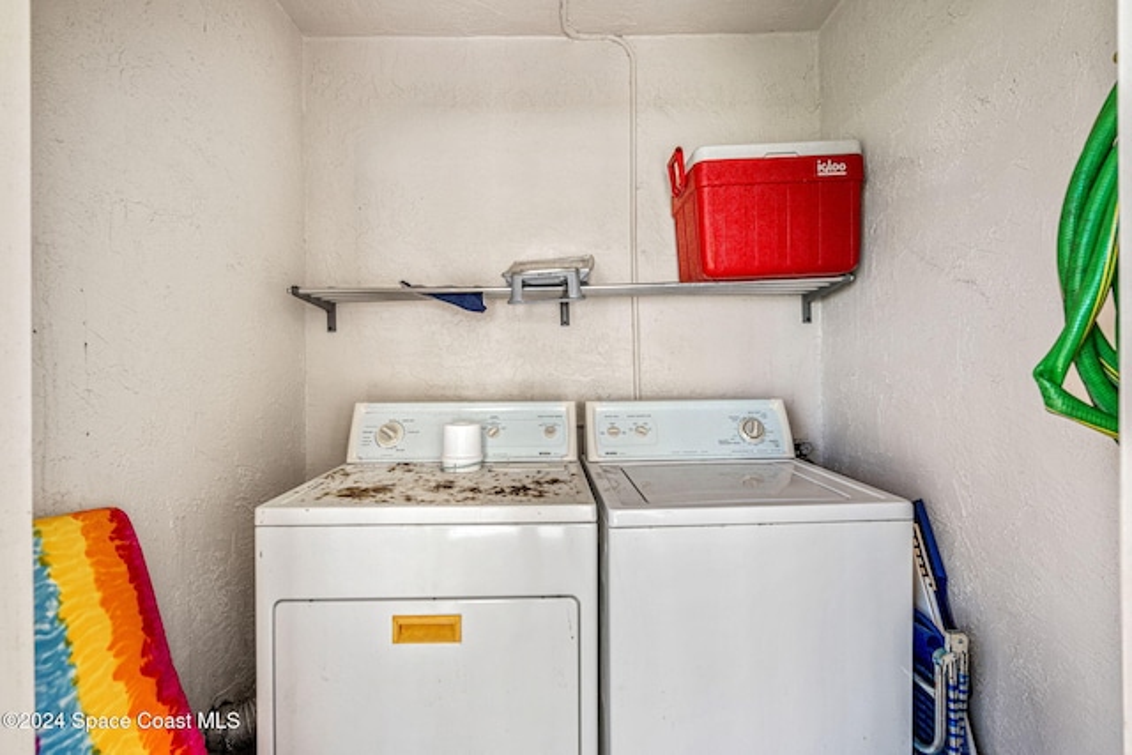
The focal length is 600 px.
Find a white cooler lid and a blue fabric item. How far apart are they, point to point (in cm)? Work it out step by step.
White cooler lid: pixel (773, 151), depth ~ 172.3 cm
Blue fabric item: pixel (457, 299), depth ~ 194.9 cm
Gap in the image plane ~ 103.0 cm
Depth gap = 194.9 - 172.3 = 22.6 cm
Straight-line distance = sqrt(gap in the image plane**2 + depth gap**2) = sqrt(103.0**2 + 22.6**2) = 105.5 cm
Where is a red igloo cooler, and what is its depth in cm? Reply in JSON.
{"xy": [768, 209], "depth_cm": 174.5}
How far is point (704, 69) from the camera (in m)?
2.126
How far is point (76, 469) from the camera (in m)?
1.232
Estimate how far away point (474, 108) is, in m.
2.123
